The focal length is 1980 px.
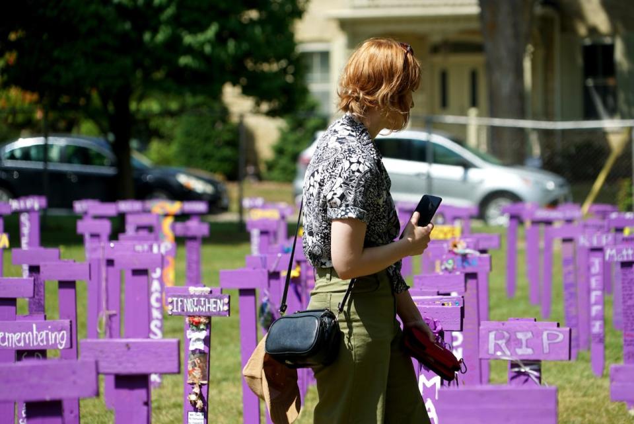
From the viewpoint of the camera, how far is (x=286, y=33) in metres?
33.0

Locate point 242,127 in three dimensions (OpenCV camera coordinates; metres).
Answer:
(-1.35, -1.53, 35.78)

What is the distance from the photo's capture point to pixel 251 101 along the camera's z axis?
5319 centimetres

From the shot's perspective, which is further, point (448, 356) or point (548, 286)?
point (548, 286)

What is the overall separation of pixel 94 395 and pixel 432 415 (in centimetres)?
381

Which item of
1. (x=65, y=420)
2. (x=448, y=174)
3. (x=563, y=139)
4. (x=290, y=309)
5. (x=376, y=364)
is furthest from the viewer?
(x=563, y=139)

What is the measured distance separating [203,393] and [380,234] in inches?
91.7

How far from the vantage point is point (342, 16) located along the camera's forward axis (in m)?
49.6

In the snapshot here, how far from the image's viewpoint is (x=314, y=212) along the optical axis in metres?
7.02

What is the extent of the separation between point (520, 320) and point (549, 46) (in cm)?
4486

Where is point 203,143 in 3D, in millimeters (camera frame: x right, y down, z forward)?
(-2948, -1788, 51562)

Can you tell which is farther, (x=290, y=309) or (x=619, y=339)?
(x=619, y=339)

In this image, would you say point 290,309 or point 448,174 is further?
point 448,174

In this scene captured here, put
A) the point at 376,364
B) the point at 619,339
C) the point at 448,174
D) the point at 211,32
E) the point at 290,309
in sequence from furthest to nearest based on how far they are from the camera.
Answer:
the point at 448,174 → the point at 211,32 → the point at 619,339 → the point at 290,309 → the point at 376,364

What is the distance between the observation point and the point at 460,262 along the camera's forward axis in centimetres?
1181

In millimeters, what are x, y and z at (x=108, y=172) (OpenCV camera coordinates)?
(-3951, -739, 37562)

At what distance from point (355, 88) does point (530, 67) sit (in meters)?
45.8

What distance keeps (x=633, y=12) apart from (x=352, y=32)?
7384mm

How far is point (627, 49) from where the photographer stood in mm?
51187

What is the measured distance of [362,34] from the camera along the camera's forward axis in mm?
50844

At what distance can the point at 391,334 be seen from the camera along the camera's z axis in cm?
729

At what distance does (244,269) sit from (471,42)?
1717 inches

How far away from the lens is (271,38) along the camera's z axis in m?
31.7
